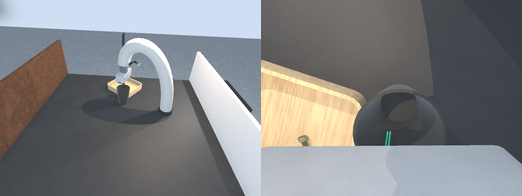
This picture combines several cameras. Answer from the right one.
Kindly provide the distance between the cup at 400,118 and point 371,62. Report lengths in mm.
approx. 94 mm
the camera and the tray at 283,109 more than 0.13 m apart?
yes
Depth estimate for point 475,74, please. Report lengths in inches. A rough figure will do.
approx. 11 in
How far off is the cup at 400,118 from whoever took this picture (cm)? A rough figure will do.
approx. 28 cm
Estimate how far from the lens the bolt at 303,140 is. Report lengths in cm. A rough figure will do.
approx. 28 cm
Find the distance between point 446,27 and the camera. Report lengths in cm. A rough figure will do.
approx. 26 cm
